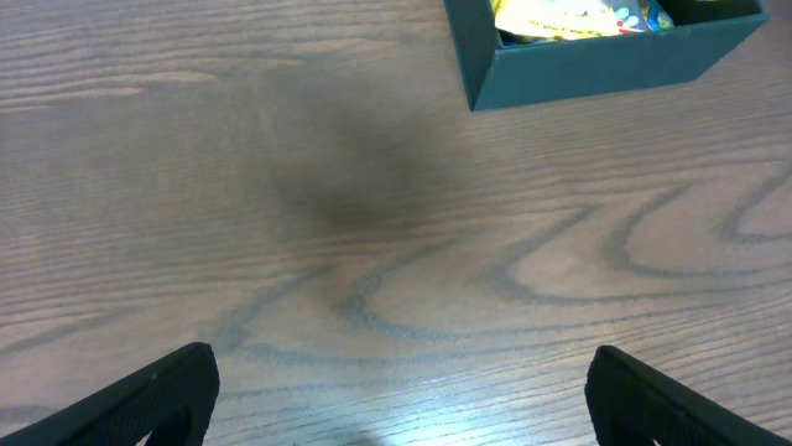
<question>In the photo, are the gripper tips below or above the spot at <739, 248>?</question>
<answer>Below.</answer>
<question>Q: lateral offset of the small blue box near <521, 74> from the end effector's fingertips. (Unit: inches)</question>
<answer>3.5 in right.</answer>
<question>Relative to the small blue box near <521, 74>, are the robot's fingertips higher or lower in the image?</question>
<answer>Lower.</answer>
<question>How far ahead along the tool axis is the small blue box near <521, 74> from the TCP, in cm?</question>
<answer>23.9 cm.</answer>
